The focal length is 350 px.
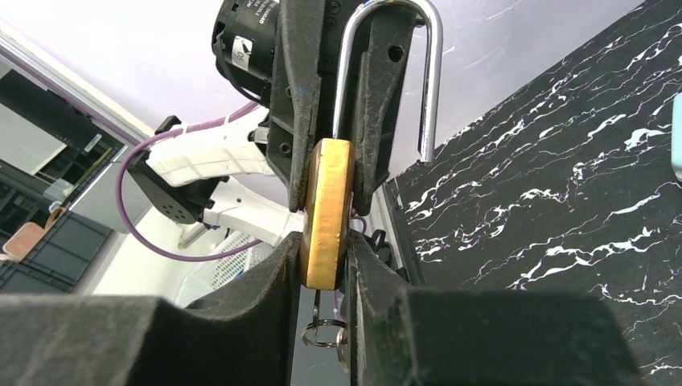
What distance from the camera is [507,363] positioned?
0.096 ft

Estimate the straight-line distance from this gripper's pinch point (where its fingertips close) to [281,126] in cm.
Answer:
6.9

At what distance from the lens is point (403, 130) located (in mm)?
771

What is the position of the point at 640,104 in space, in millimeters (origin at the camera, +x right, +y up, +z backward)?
(425, 130, -490)

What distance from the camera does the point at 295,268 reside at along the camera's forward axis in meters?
0.123

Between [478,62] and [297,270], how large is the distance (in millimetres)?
701

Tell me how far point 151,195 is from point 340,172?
42.0 centimetres

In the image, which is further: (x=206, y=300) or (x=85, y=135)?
(x=85, y=135)

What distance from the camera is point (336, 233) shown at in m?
0.111

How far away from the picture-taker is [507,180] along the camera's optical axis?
0.574 metres

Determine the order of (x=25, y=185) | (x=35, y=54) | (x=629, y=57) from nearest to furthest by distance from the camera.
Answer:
(x=629, y=57), (x=35, y=54), (x=25, y=185)

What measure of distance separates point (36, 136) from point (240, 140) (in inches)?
128.75

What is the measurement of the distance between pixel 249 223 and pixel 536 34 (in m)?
0.637

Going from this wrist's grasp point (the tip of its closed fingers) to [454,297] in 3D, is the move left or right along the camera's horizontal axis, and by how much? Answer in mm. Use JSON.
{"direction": "right", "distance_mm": 19}

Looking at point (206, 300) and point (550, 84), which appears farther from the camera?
point (550, 84)

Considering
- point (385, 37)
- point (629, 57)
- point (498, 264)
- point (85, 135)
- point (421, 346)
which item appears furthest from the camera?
point (85, 135)

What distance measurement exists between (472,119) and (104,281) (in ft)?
7.682

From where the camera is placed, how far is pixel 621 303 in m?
0.370

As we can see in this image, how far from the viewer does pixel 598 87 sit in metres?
0.556

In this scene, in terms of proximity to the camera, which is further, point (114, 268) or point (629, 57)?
point (114, 268)

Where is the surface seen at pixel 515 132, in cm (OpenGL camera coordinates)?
(31.3, 11.5, -62.2)

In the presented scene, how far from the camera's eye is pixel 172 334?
42mm

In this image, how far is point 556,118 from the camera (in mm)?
577

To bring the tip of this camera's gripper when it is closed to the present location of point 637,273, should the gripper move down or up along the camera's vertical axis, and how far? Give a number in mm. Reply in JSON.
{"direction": "down", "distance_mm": 67}

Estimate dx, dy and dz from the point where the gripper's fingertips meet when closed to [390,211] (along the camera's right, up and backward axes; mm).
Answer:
(111, -13, -588)

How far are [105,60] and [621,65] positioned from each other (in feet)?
2.931

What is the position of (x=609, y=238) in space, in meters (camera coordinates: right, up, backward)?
(0.322, -0.050, -0.415)
